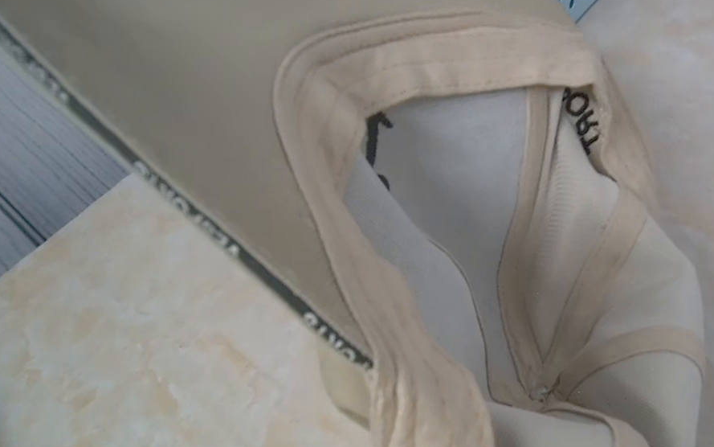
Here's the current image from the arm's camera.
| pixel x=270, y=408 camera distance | 346 millimetres |
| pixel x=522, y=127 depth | 214 millimetres |
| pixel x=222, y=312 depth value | 415 millimetres |
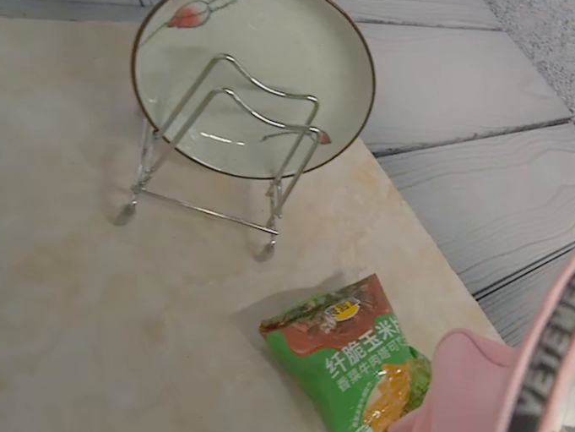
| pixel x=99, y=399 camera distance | 403 millimetres |
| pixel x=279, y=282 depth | 524 millimetres |
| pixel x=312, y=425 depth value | 458 millimetres |
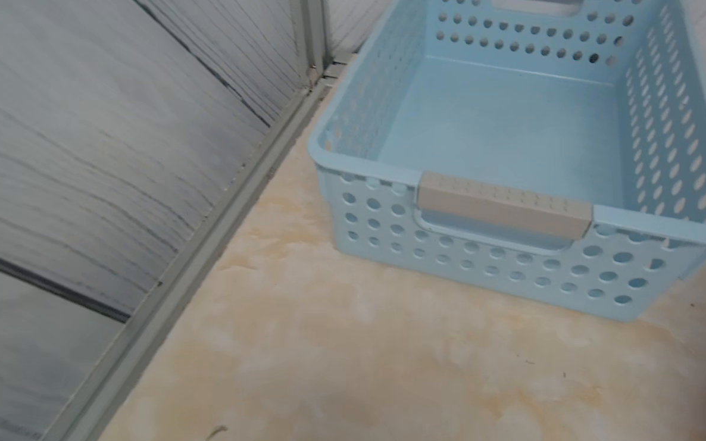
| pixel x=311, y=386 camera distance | 209 millimetres |
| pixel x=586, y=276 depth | 207 millimetres |
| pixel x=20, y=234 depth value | 221 millimetres |
